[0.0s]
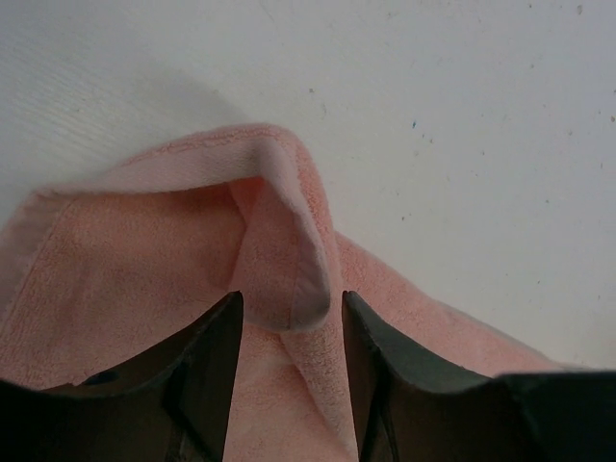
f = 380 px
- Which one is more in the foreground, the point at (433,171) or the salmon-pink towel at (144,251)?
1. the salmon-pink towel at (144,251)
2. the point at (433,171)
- 1.
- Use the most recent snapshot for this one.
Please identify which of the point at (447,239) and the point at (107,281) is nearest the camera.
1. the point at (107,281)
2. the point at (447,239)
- 1.
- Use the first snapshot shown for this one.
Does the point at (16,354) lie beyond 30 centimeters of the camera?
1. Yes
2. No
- 2.
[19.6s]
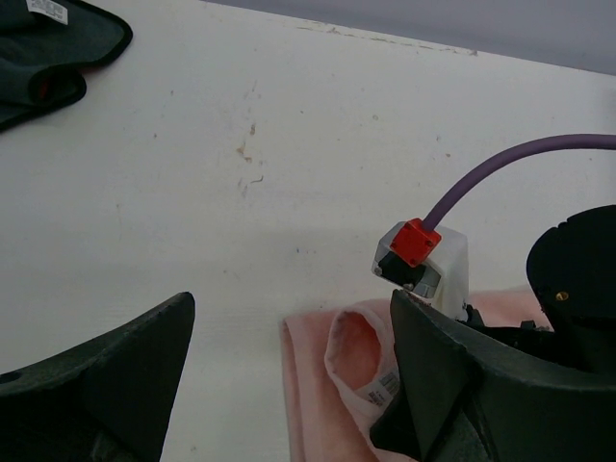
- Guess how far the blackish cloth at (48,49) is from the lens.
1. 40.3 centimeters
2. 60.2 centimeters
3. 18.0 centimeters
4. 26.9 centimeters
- 1.
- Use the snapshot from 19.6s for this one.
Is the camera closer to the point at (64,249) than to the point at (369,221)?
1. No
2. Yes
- 2.
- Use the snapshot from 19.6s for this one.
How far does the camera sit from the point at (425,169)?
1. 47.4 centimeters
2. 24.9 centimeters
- 1.
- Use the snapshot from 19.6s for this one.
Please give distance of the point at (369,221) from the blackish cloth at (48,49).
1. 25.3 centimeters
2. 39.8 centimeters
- 2.
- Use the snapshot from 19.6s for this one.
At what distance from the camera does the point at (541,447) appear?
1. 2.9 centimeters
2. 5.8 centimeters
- 2.
